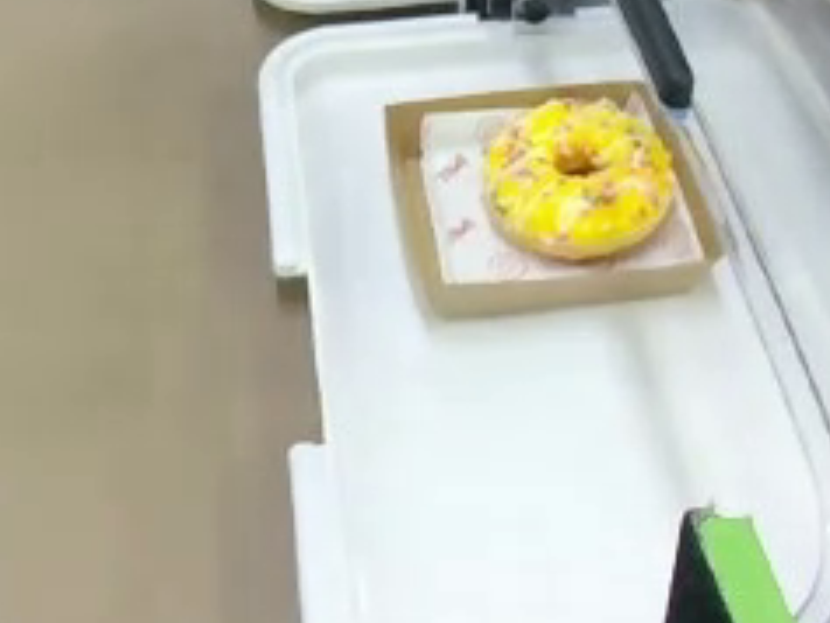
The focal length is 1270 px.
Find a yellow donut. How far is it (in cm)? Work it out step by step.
Position in the image: (583, 187)
Opposite edges: (488, 180), (674, 180)
Size in pixels = 674 - 488 = 186 px
Actual size ≈ 9.1 cm
Depth = focal length * actual size / size in pixels = 1270 * 9.1 / 186 = 62.1 cm
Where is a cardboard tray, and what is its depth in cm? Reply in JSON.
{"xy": [681, 253], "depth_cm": 58.3}
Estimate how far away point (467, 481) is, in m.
0.520
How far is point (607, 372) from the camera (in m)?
0.553
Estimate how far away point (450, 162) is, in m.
0.649
